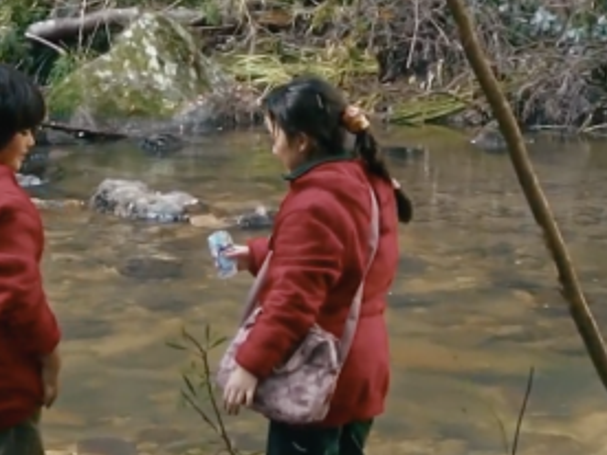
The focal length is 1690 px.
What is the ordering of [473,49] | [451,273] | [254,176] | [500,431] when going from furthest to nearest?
[254,176]
[451,273]
[500,431]
[473,49]

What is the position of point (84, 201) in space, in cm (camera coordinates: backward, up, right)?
(-1143, 18, -149)

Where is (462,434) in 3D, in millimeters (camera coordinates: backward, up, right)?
(-6638, -802, 614)

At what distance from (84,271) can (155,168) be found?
3.51 meters

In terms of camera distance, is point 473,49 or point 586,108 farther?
point 586,108

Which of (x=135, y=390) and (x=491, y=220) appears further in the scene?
(x=491, y=220)

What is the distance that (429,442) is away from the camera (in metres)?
6.53

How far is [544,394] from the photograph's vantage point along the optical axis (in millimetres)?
7131

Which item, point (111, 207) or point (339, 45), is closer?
point (111, 207)

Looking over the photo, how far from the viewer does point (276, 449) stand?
4.12 m

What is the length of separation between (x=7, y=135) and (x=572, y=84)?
11620 millimetres

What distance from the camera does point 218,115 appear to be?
49.0 ft

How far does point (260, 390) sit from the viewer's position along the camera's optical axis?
3.92 metres

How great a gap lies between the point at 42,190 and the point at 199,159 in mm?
1767

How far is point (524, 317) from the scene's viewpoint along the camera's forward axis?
334 inches

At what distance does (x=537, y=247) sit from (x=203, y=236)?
6.53 feet

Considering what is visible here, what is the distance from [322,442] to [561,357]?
3807 millimetres

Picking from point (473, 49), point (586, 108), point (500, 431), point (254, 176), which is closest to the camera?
point (473, 49)

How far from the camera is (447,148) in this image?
14.0 meters

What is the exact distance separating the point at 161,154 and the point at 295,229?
9683 mm

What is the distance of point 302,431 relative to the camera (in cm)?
409

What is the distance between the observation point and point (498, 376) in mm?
7433

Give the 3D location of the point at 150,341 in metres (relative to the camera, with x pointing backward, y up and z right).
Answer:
(-7.93, -0.54, -0.72)
